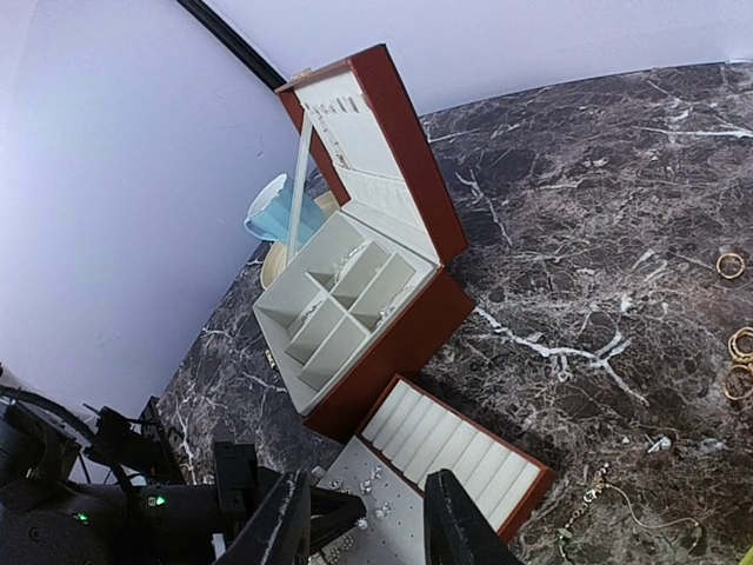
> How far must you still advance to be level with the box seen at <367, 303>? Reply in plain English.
29.5cm from the fingertips.
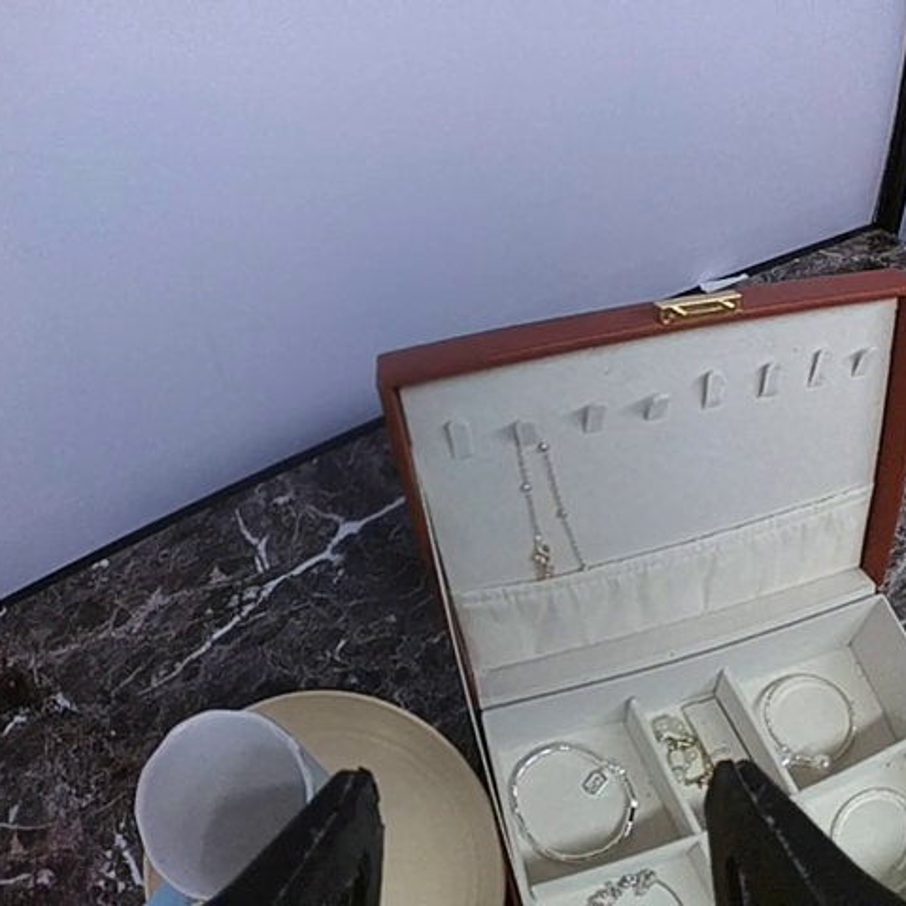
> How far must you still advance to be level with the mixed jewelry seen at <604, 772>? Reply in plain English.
15.7cm from the fingertips.
